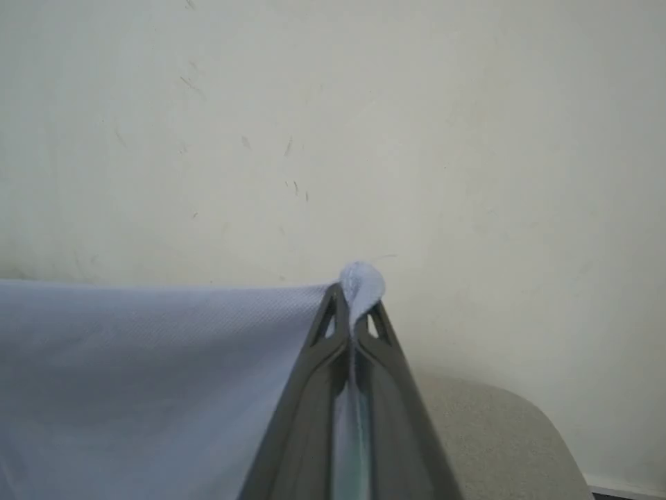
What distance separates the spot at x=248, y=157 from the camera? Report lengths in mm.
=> about 504 millimeters
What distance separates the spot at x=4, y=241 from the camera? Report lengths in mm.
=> about 666 millimeters
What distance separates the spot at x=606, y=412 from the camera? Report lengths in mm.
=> about 577 millimeters
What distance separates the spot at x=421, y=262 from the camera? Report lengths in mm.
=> about 523 millimeters
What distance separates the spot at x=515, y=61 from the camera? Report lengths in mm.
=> about 391 millimeters
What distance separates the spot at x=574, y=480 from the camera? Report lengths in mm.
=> about 372 millimeters
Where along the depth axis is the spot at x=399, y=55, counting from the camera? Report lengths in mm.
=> about 413 millimeters
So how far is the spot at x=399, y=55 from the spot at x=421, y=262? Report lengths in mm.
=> about 287 millimeters
